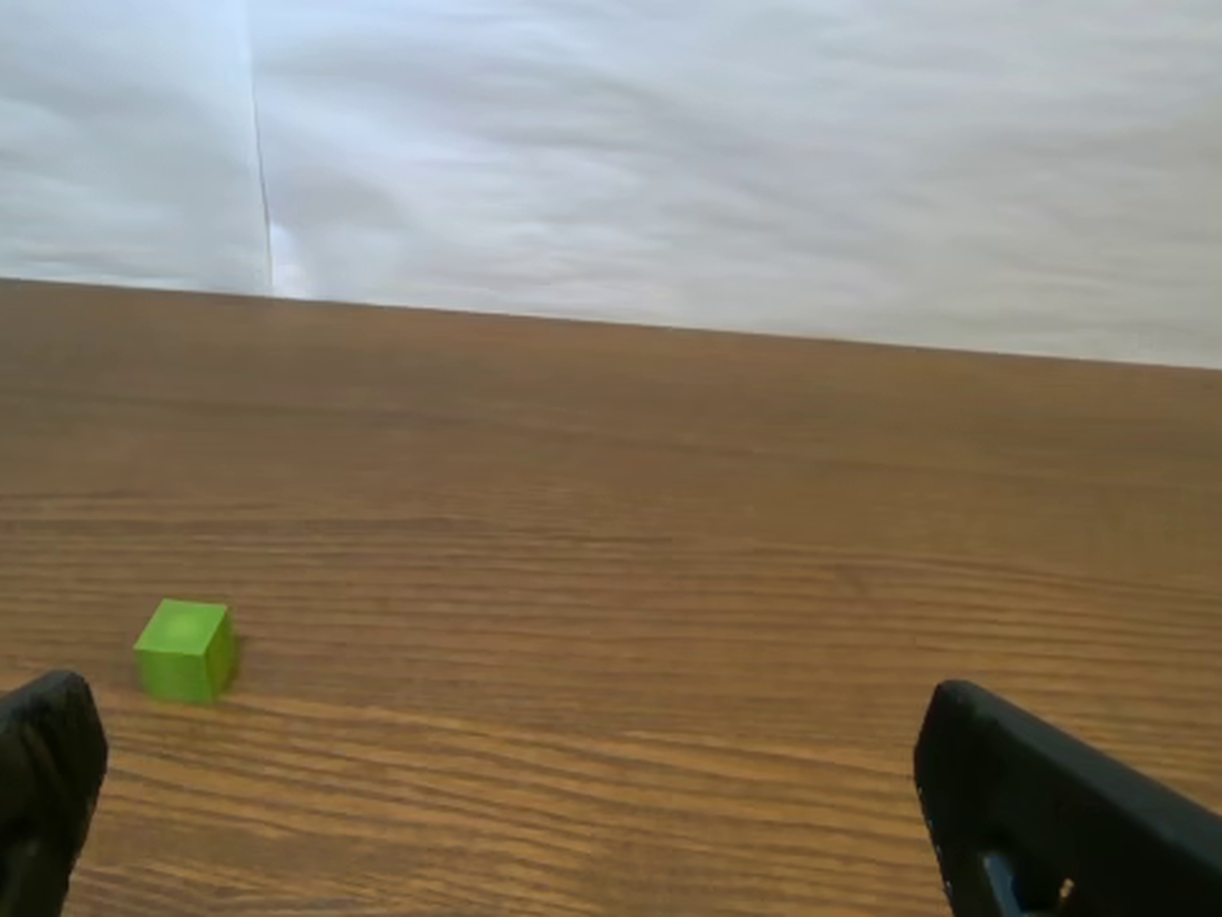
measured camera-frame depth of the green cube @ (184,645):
30.2 cm
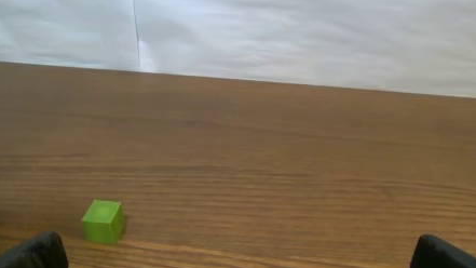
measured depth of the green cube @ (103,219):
30.2 cm
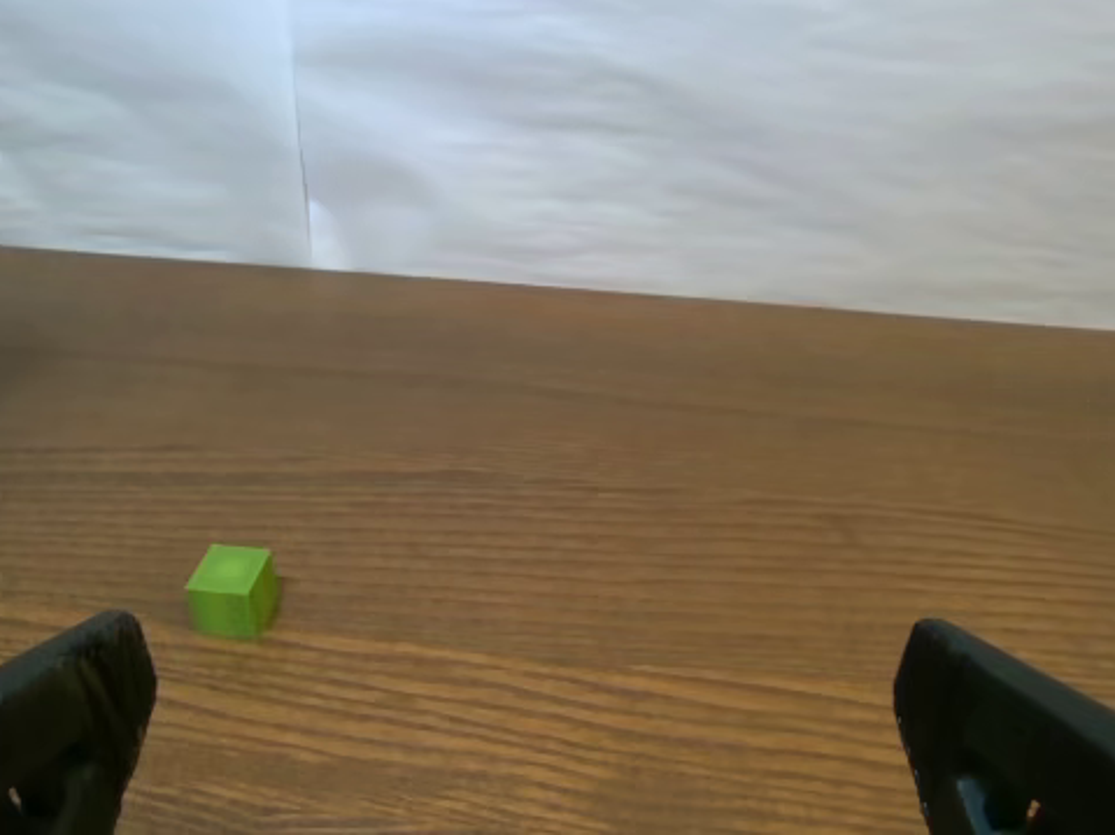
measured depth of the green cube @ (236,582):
30.3 cm
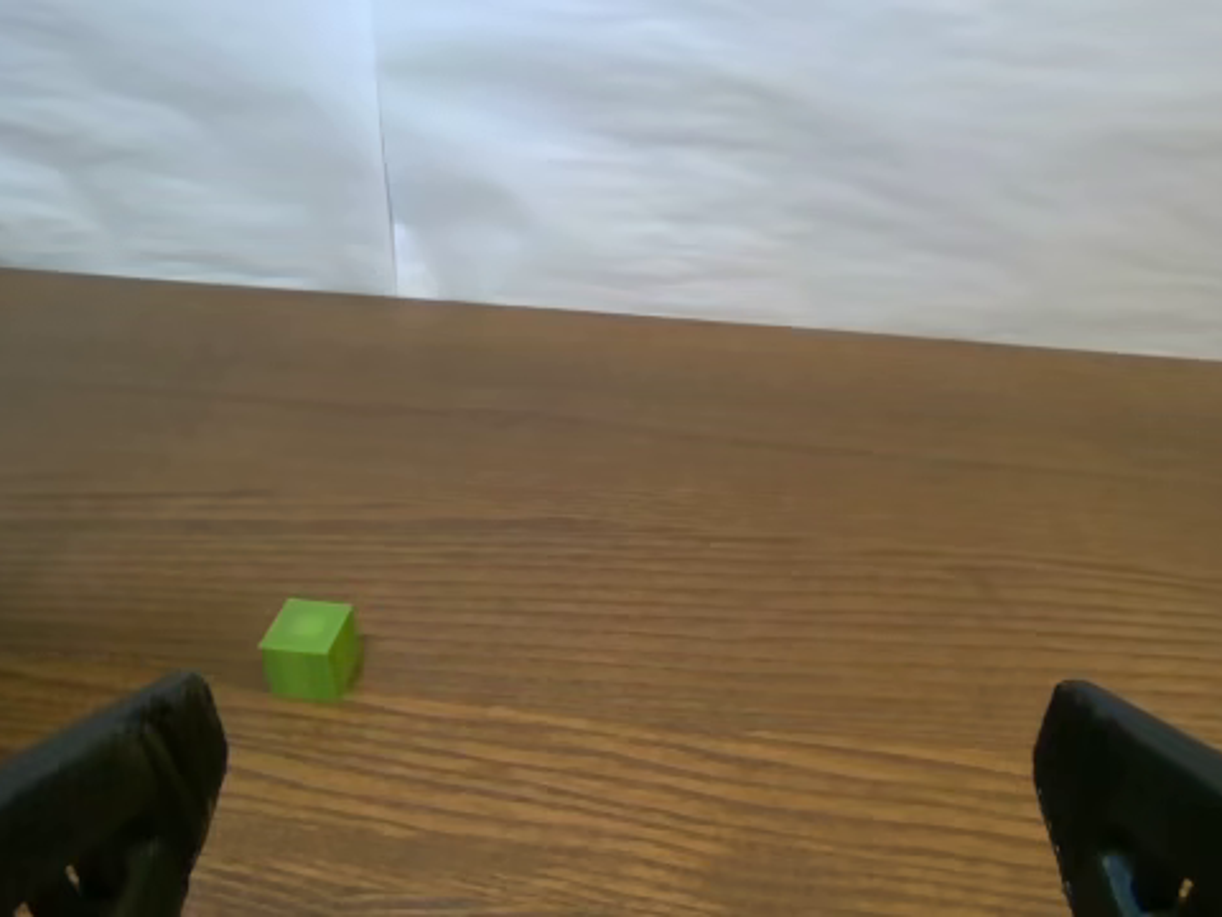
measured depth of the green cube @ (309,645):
30.2 cm
